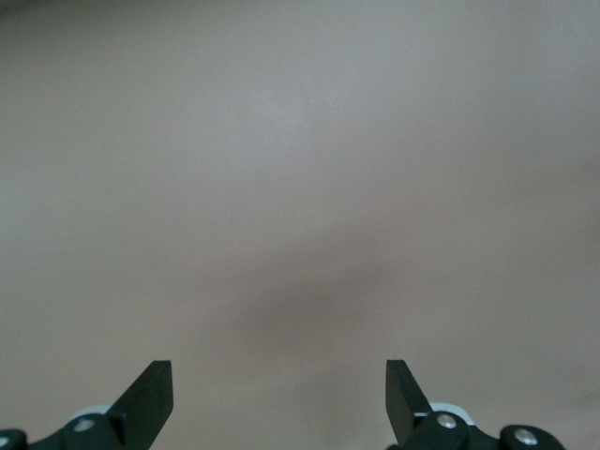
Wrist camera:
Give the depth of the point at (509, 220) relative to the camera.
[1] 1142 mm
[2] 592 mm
2

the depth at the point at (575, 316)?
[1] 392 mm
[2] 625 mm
2

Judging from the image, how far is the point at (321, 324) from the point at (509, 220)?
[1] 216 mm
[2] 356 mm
2

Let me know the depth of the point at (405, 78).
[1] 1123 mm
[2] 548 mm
2

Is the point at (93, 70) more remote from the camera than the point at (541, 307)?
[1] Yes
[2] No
2

